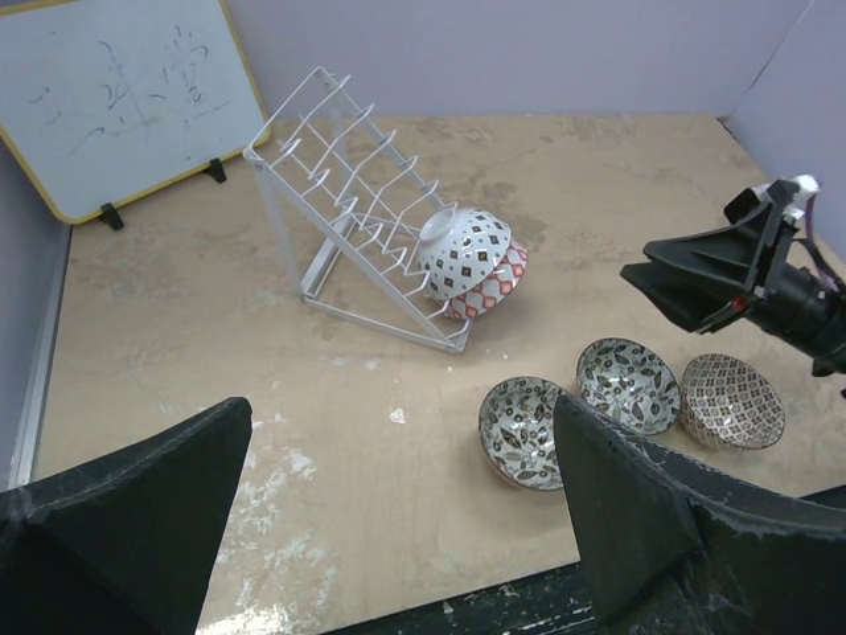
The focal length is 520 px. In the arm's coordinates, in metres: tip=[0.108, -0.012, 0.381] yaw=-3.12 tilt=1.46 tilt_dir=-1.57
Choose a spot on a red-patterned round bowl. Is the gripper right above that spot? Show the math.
Red-patterned round bowl: at (477, 300)
Spot straight below the gripper: (353, 598)
Gap right in the picture: about 0.109 m
Gap up in the picture: about 0.275 m
Picture right, in the arm's axes = (cos(yaw), sin(yaw)) = (cos(-3.12), sin(-3.12)) = (-1.000, -0.022)
Picture up, in the arm's axes = (-sin(yaw), cos(yaw)) = (0.022, -1.000)
Move = gap right * picture right + gap up * picture up = 0.109 * (-1.000, -0.022) + 0.275 * (0.022, -1.000) = (-0.103, -0.277) m
Target = tip + move = (0.108, -0.012) + (-0.103, -0.277) = (0.005, -0.289) m
Length of the move = sqrt((-0.103)^2 + (-0.277)^2) = 0.296 m
Lined up (within 0.02 m)? 0.296 >= 0.02, so no
